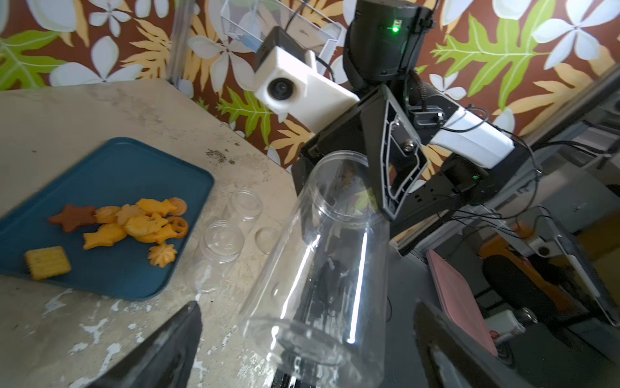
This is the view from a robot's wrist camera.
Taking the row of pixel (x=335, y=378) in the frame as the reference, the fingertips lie above it.
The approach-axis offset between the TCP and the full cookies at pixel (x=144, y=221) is 23.9cm.
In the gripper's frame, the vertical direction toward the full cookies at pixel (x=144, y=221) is down.
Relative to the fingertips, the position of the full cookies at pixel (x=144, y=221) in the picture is higher.
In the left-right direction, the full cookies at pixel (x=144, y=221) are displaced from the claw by 27.3cm to the left.
